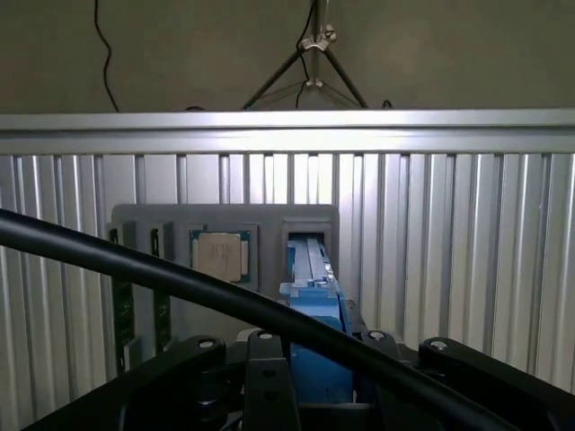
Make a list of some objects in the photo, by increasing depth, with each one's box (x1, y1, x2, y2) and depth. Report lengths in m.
green RAM module: [109, 228, 135, 374], 0.315 m
green RAM module: [150, 229, 172, 355], 0.320 m
black metal tripod: [243, 0, 368, 110], 0.730 m

